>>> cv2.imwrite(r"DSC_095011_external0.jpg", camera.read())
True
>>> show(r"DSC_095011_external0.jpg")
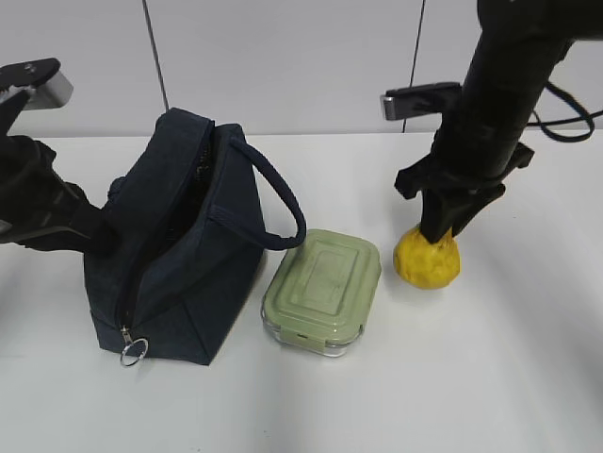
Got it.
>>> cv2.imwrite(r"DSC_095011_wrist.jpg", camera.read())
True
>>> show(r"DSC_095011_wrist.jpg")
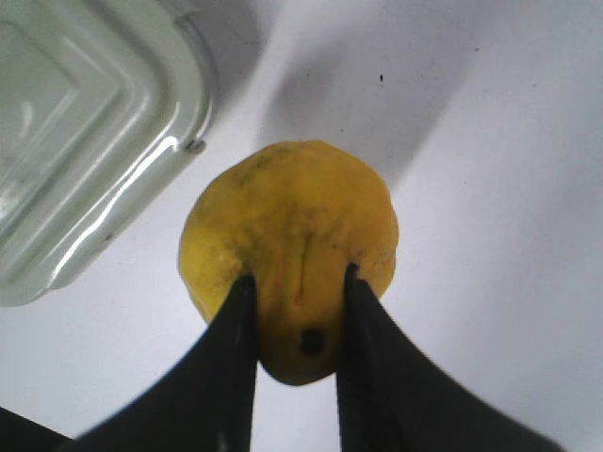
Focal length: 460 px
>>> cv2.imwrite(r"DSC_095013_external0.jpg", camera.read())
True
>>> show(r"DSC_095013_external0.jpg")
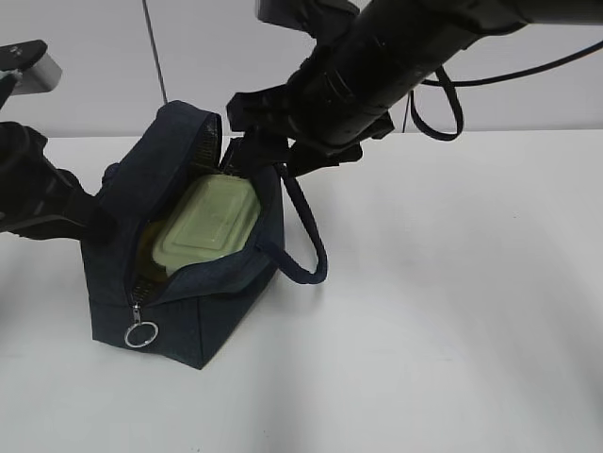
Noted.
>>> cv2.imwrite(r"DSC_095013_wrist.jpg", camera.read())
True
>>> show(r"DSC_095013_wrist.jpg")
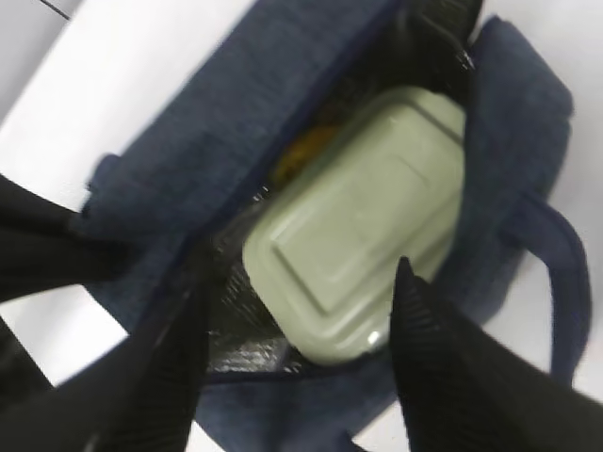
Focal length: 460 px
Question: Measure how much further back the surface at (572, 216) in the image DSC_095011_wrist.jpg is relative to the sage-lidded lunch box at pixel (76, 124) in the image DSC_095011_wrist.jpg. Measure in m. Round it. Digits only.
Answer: 0.06

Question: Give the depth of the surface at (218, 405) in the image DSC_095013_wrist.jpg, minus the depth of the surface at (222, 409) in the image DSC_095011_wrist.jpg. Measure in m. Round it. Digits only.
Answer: 0.13

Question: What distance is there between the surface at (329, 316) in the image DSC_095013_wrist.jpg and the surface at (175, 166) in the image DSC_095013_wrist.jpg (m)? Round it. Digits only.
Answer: 0.10

